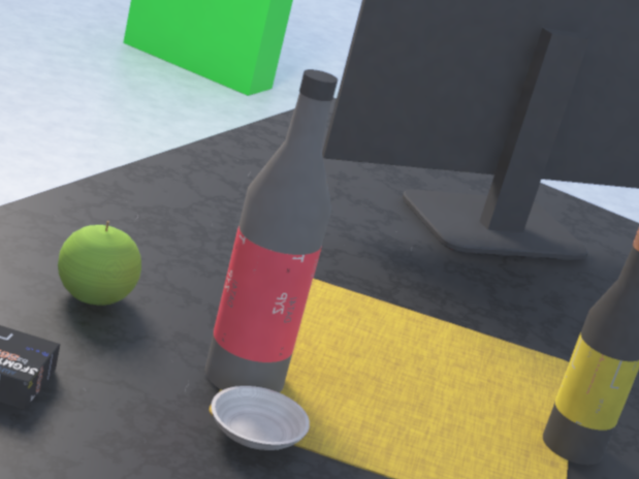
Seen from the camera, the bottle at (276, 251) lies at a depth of 1.07 m.
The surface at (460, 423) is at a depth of 1.18 m.
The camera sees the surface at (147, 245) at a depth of 1.36 m.
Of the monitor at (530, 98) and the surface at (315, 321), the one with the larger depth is the monitor at (530, 98).
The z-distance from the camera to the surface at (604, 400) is 1.14 m.
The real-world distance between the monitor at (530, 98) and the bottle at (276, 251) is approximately 0.60 m.
